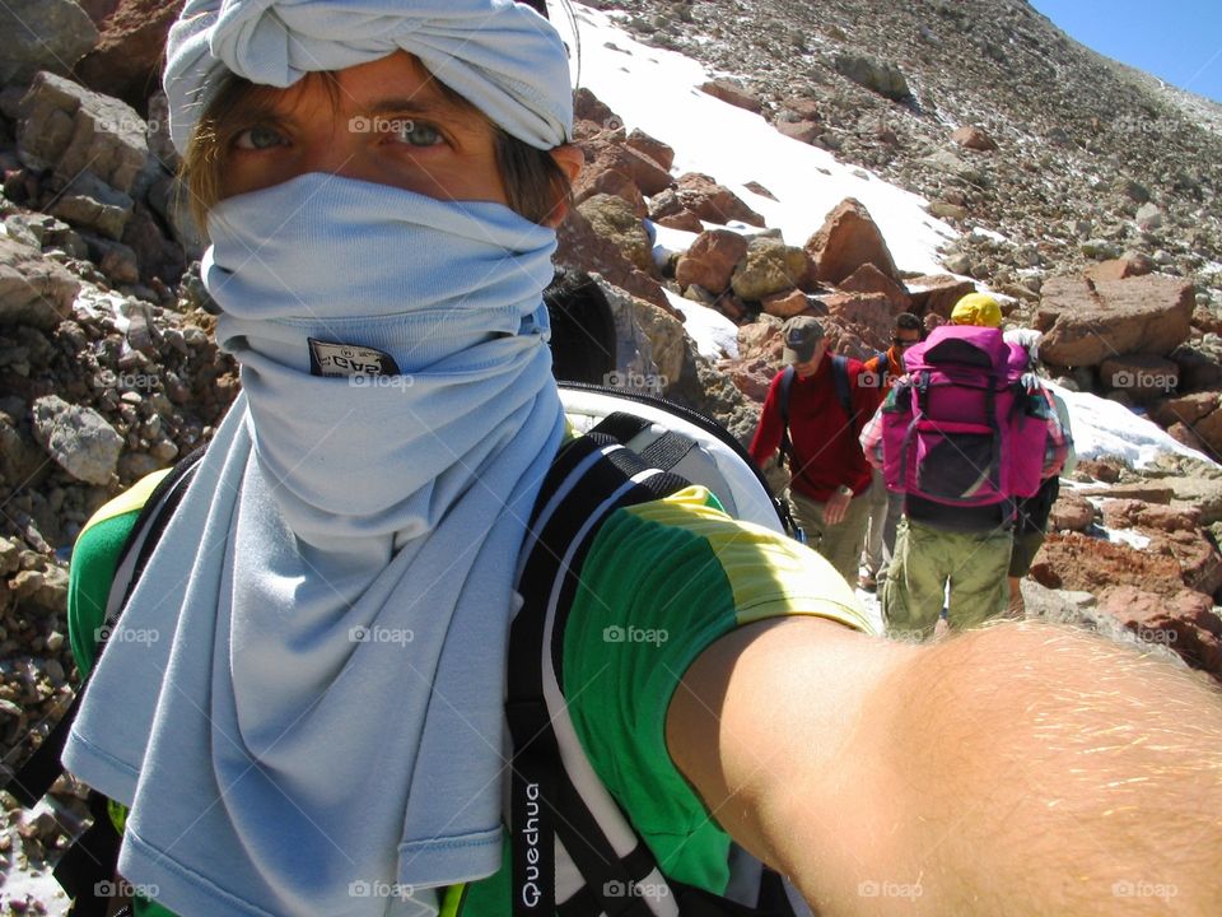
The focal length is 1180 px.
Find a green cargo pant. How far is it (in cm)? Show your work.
Location: (940, 569)
Opposite edges: (882, 604), (1010, 550)
Apparent span = sqrt((1010 - 882)^2 + (604 - 550)^2) = 139 px
True span ≈ 52.5 cm
Distance from the camera = focal length * true span / apparent span = 1180 * 52.5 / 139 = 445.7 cm
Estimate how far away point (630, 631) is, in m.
1.951
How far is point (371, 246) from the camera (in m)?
2.154
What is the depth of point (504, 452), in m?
2.157
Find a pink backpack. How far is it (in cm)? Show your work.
Location: (964, 420)
Opposite edges: (962, 325), (965, 506)
Apparent span = sqrt((965 - 962)^2 + (506 - 325)^2) = 181 px
True span ≈ 64.3 cm
Distance from the camera = focal length * true span / apparent span = 1180 * 64.3 / 181 = 419.2 cm
